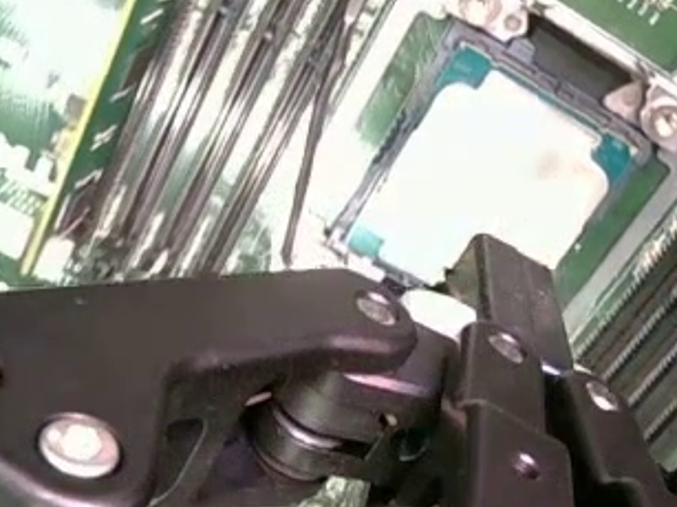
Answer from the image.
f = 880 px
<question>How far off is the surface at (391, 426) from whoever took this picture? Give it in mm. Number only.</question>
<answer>110</answer>
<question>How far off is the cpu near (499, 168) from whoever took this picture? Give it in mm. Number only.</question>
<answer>190</answer>
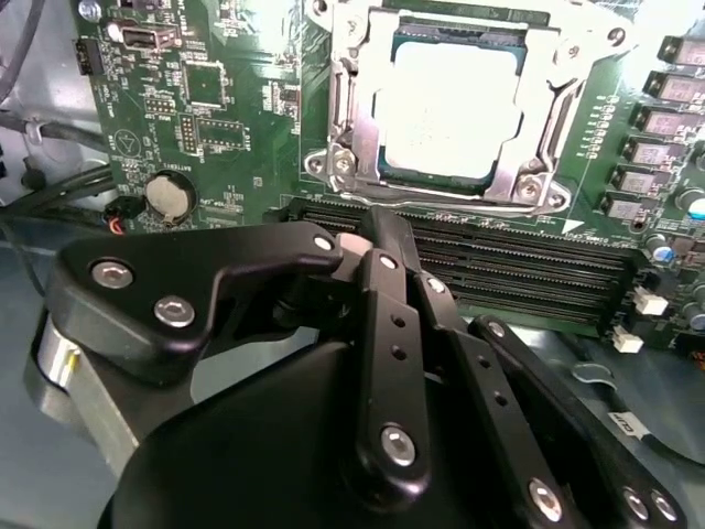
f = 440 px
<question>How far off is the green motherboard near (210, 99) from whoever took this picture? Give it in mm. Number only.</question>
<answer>170</answer>
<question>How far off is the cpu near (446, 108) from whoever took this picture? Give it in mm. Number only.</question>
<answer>147</answer>
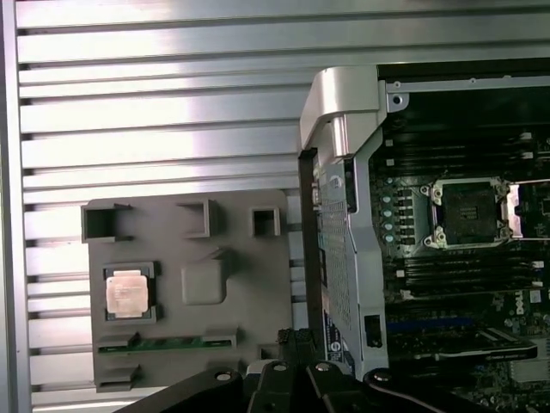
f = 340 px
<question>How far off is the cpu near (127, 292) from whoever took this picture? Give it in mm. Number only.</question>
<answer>356</answer>
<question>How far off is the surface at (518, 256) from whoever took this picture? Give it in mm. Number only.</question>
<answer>364</answer>
